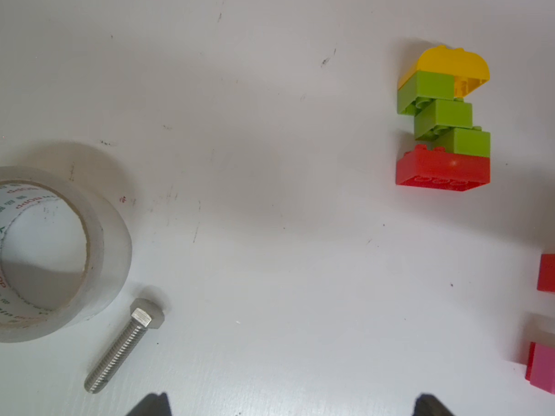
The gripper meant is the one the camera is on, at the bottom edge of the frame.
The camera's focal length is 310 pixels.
What's the approach distance from the fingertips to the steel bolt near 124,345?
The steel bolt near 124,345: 94 mm.
left or right of the jaws: the steel bolt near 124,345
Left, no doubt.
